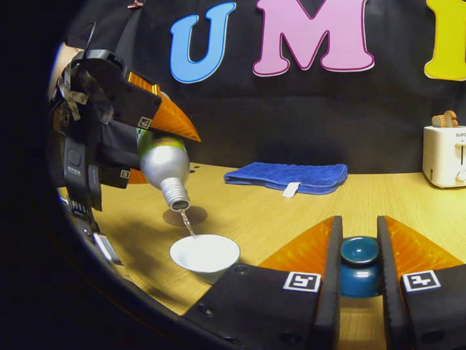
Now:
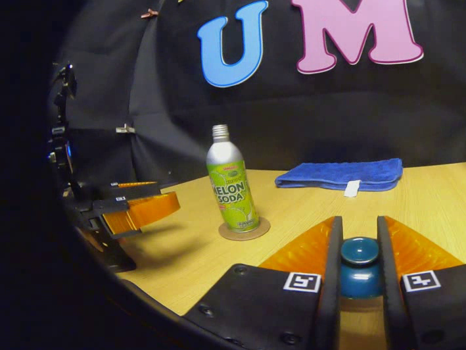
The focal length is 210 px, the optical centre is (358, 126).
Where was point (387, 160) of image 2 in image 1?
[333, 166]
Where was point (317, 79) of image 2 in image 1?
[271, 82]
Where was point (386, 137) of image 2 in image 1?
[332, 142]
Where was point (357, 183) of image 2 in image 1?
[296, 185]
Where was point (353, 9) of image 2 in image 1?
[311, 15]
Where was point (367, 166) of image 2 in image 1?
[312, 169]
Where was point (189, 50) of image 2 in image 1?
[162, 44]
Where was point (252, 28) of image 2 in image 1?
[218, 28]
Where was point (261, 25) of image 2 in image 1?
[227, 26]
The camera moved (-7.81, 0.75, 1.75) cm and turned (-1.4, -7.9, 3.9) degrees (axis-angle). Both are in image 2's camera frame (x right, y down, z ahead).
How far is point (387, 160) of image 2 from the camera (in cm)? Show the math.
Same point in image 1: (333, 166)
Lens distortion: too large to triangulate
Depth by eye: about 69.3 cm
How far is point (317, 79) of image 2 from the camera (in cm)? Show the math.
Same point in image 1: (271, 82)
Lens distortion: too large to triangulate
Depth by eye: about 63.9 cm
